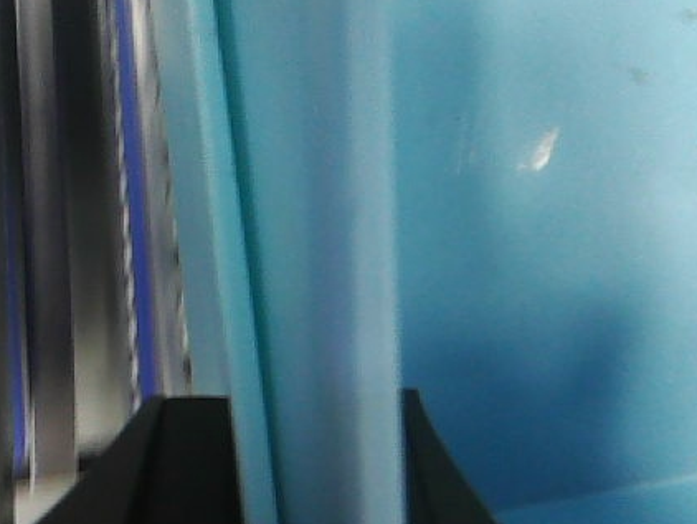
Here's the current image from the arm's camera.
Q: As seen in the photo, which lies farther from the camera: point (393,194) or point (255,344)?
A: That's point (393,194).
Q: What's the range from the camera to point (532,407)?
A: Its depth is about 220 millimetres.
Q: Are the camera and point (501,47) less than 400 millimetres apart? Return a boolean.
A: True
